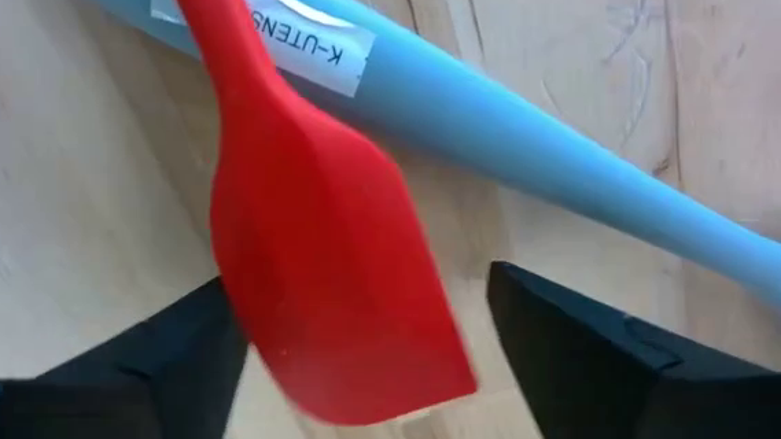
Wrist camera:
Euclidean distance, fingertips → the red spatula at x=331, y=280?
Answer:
0.039 m.
